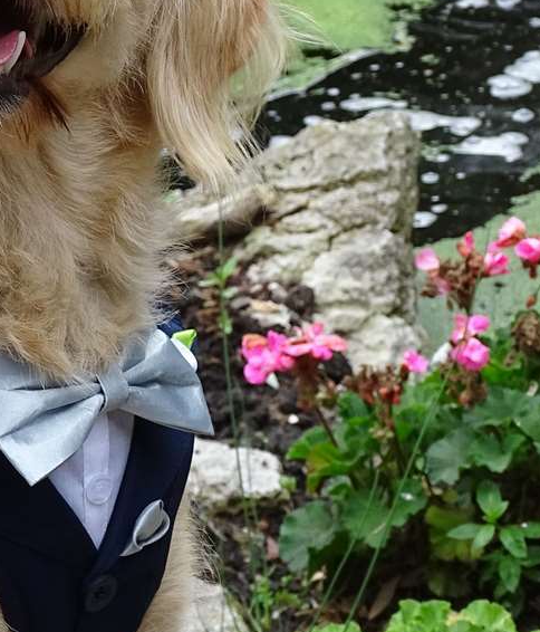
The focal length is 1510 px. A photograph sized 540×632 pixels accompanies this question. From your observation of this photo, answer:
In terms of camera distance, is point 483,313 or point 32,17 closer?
point 32,17

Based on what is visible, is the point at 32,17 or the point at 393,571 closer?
the point at 32,17

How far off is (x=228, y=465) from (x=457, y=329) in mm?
766

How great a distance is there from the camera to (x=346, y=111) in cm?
635

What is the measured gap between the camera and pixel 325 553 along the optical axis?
349 cm

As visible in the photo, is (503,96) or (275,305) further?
(503,96)

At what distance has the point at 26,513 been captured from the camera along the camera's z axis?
181cm

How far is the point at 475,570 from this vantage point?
3.50 metres

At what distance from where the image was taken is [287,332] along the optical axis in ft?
14.7

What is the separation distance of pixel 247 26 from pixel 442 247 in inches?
123

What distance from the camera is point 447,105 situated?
6.35 m

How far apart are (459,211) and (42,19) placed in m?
3.79

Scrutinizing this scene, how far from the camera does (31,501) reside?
181cm

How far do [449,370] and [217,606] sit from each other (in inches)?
30.6

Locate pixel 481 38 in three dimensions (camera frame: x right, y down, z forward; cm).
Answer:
(94, -123, 676)

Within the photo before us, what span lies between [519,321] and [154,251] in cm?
160

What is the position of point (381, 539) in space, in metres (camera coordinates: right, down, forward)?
(0.23, 0.47, 3.21)

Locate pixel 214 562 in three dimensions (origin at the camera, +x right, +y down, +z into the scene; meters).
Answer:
(-0.13, 0.56, 3.47)

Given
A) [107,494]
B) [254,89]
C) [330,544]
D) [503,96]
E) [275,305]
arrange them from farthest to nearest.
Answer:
1. [503,96]
2. [275,305]
3. [330,544]
4. [254,89]
5. [107,494]

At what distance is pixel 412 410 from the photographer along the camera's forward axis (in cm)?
348

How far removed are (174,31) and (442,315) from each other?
9.53ft

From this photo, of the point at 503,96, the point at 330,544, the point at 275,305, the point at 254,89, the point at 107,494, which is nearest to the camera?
the point at 107,494

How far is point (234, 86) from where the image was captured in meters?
2.36
